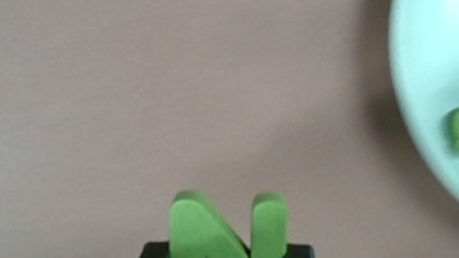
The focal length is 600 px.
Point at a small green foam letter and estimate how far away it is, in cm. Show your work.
Location: (203, 240)
Opposite edges: (171, 253), (285, 255)
Size in pixels = √((285 − 171)² + (255 − 253)²) = 114 px
Real size ≈ 2.9 cm
Distance = focal length × real size / size in pixels = 600 × 2.9 / 114 = 15.3 cm
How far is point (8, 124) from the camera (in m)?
0.275
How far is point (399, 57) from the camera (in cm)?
26.8
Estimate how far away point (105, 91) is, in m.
0.280
